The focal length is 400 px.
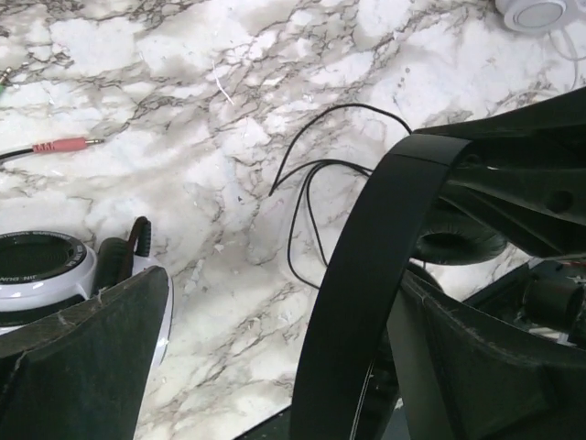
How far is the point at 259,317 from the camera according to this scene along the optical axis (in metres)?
0.371

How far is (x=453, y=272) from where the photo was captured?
0.463 metres

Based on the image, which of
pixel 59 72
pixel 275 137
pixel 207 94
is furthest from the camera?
pixel 275 137

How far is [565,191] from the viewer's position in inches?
5.10

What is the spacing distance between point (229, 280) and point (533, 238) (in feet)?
0.816

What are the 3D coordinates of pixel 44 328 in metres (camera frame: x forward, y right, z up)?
(0.085, -0.053, -0.023)

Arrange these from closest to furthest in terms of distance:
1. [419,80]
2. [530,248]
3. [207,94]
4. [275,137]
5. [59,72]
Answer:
[530,248] → [59,72] → [207,94] → [275,137] → [419,80]

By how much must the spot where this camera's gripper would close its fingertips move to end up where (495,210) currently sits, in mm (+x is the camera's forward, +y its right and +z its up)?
(32, 100, 25)

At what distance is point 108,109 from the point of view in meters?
0.307

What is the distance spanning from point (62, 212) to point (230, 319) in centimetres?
16.3

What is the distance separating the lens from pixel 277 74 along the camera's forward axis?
360mm

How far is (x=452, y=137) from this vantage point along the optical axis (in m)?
0.171

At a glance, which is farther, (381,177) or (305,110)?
(305,110)

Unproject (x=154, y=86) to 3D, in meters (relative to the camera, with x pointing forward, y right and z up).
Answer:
(0.319, -0.112, 0.107)

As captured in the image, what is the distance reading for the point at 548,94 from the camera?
505mm

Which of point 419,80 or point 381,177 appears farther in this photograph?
point 419,80

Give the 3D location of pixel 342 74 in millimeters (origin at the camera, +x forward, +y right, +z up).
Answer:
(386, 48, 141)

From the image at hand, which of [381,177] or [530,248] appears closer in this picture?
[381,177]

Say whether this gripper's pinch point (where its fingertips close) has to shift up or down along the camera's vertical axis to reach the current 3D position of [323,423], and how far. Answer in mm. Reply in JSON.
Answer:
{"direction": "down", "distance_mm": 46}

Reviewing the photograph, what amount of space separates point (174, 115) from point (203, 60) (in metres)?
0.053

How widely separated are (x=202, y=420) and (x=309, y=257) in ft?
0.586

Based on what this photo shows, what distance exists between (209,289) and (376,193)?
0.247m

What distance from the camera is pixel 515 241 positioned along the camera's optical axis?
0.183 m

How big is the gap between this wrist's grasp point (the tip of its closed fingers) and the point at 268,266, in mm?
223

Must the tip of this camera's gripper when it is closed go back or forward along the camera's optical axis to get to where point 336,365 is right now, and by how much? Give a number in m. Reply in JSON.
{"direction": "back", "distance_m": 0.022}

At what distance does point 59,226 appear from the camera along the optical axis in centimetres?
30.0

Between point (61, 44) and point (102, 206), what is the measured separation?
0.122 m
